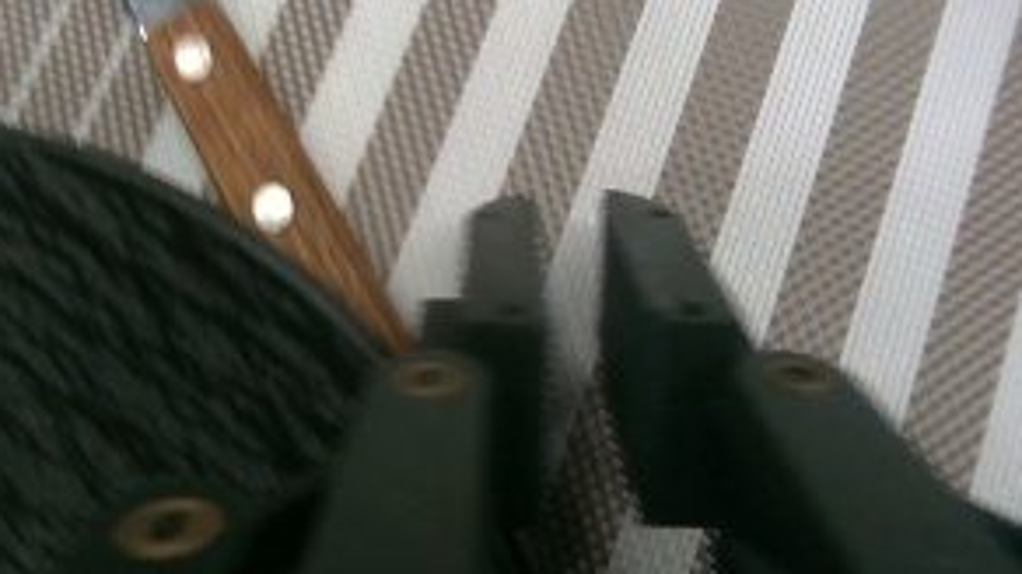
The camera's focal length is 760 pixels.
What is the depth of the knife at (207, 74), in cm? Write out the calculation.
True span ≈ 1.3 cm
Edges: (170, 95), (246, 52)
Span in pixels = √((246 - 170)² + (95 - 52)²) = 87 px
Distance from the camera = focal length · true span / span in pixels = 760 · 1.3 / 87 = 11.4 cm
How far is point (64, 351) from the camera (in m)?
0.10
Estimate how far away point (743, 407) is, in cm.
6.7
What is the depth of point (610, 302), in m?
0.09
